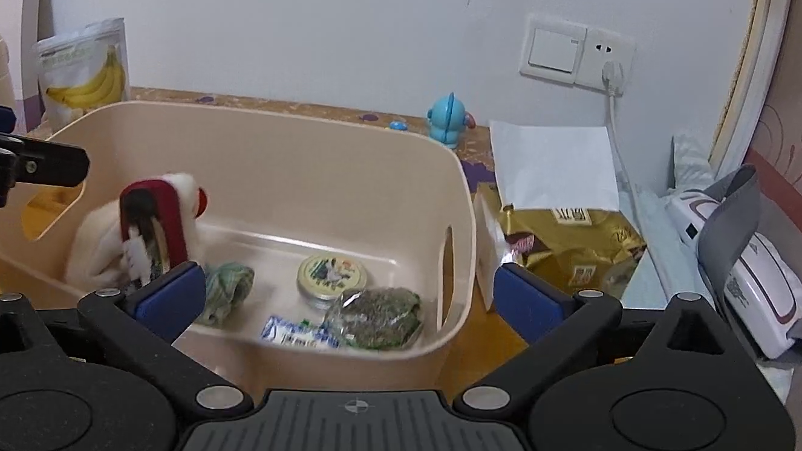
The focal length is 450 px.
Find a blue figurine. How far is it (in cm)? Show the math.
Position in the image: (448, 118)
Edge pixels: (429, 109), (466, 129)
Span in the image = √((466 - 429)² + (129 - 109)²) = 42 px
Actual span ≈ 5.5 cm
Depth = focal length · actual span / span in the image = 450 · 5.5 / 42 = 58.9 cm
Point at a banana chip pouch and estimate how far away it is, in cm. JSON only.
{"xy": [85, 79], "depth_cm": 47.1}
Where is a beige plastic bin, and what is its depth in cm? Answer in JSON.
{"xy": [300, 124], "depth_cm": 34.5}
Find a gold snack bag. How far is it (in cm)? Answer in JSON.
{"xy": [572, 239], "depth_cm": 32.1}
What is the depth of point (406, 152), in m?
0.34
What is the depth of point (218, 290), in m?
0.29
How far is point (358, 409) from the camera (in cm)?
5.6
